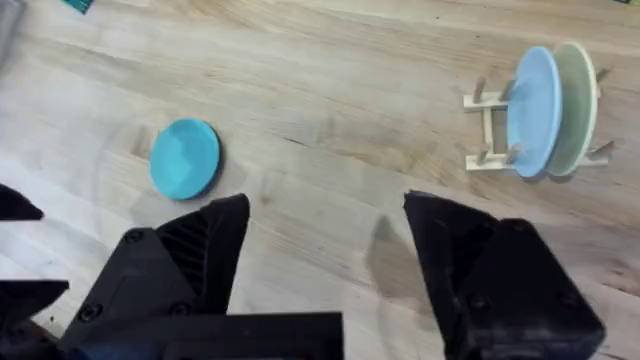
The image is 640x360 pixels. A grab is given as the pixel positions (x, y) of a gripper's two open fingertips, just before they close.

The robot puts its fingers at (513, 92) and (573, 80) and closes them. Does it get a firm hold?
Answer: Yes

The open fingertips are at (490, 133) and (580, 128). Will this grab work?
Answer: Yes

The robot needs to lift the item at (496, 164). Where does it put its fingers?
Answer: [[470, 135], [566, 96]]

